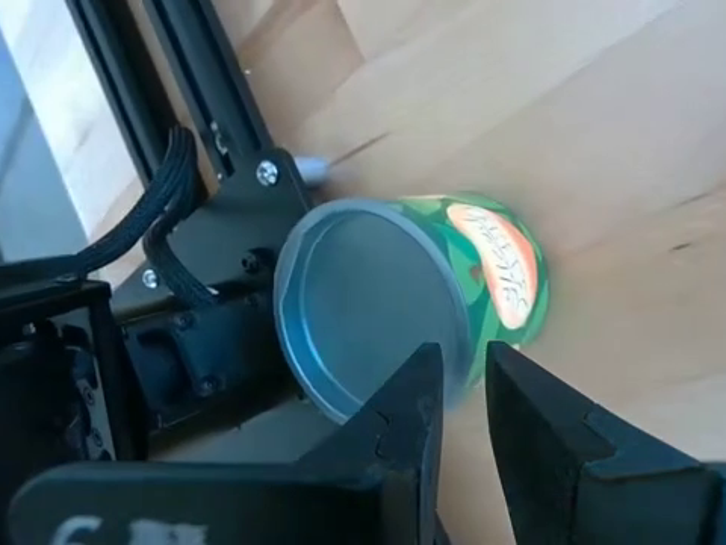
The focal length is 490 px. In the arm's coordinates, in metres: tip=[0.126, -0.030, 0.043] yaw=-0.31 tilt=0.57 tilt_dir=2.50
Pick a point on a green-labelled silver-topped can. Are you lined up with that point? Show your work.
Green-labelled silver-topped can: pixel (410, 271)
Spot straight below the gripper: (516, 323)
Offset right in the image ≈ -0.024 m
Offset up in the image ≈ 0.015 m
Image right, in the arm's axes = (cos(yaw), sin(yaw)) = (cos(-0.31), sin(-0.31)) = (0.952, -0.305)
Image up, in the arm's axes = (-sin(yaw), cos(yaw)) = (0.305, 0.952)
Move = offset right × image right + offset up × image up = -0.024 × (0.952, -0.305) + 0.015 × (0.305, 0.952) = (-0.018, 0.022) m
Target = tip + move = (0.126, -0.030) + (-0.018, 0.022) = (0.108, -0.008) m
Distance to move = √((-0.018)² + 0.022²) = 0.028 m
Lined up (within 0.02 m)? 0.028 ≥ 0.02, so no
